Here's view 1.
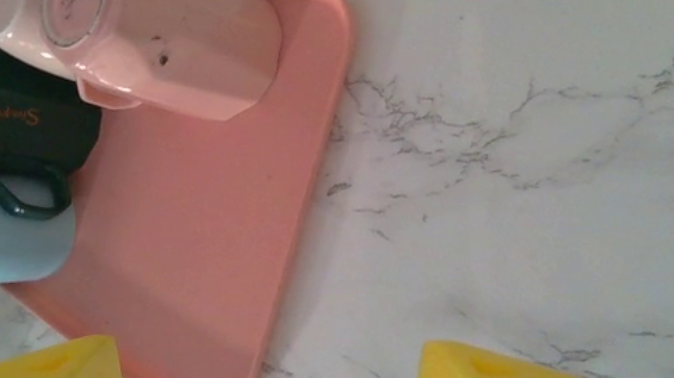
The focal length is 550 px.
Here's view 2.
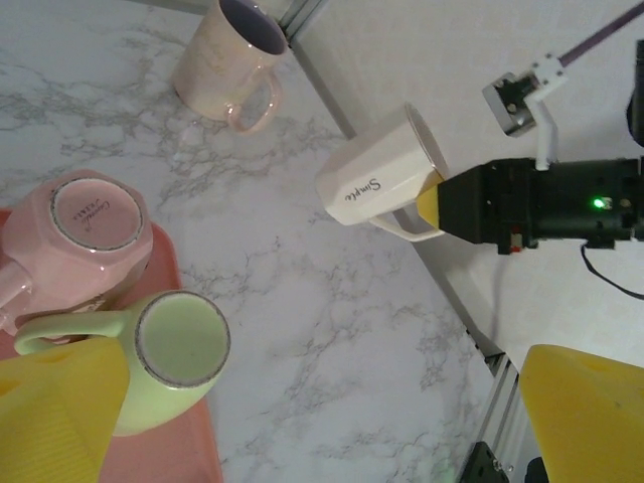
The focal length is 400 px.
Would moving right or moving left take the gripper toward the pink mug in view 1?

left

